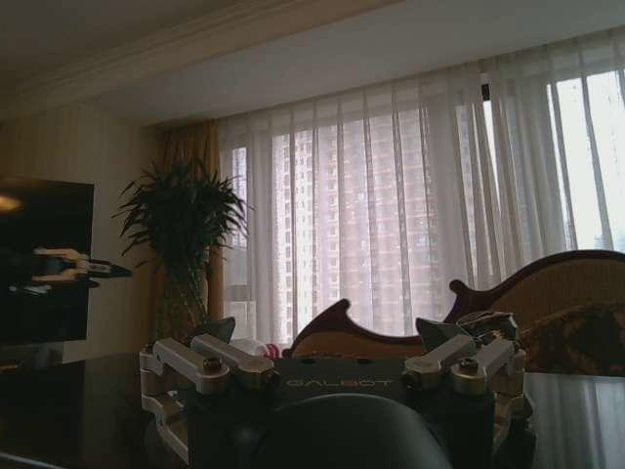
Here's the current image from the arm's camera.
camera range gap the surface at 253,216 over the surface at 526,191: 0.66 m
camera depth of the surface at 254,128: 2.97 m
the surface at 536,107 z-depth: 2.25 m
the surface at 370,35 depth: 1.94 m
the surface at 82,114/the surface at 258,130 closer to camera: the surface at 82,114
